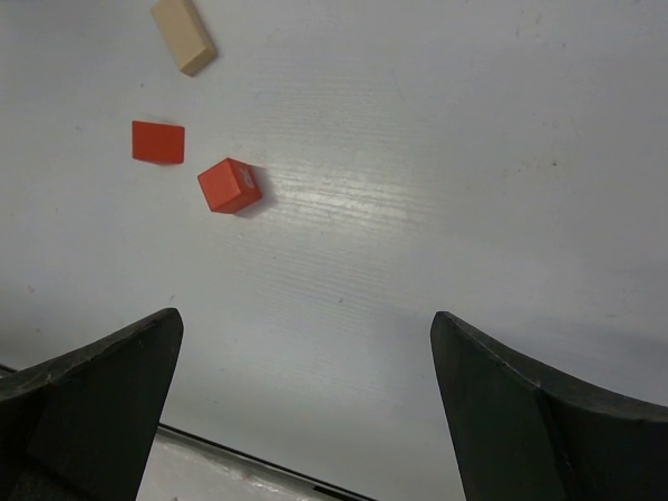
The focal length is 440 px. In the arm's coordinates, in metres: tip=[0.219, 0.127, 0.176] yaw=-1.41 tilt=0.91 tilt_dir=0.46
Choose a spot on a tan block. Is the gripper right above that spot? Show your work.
Tan block: pixel (191, 47)
Going straight down, the gripper lands at: (397, 289)
Offset right in the picture ≈ -0.151 m
Offset up in the picture ≈ 0.180 m
Picture right, in the arm's axes = (cos(yaw), sin(yaw)) = (cos(-1.41), sin(-1.41)) = (0.160, -0.987)
Picture up, in the arm's axes = (-sin(yaw), cos(yaw)) = (0.987, 0.160)
Move = offset right × picture right + offset up × picture up = -0.151 × (0.160, -0.987) + 0.180 × (0.987, 0.160) = (0.153, 0.178) m
Goal = tip + move = (0.219, 0.127) + (0.153, 0.178) = (0.372, 0.305) m
Length of the move = √(0.153² + 0.178²) = 0.235 m
Lined up (within 0.02 m)? 0.235 ≥ 0.02, so no
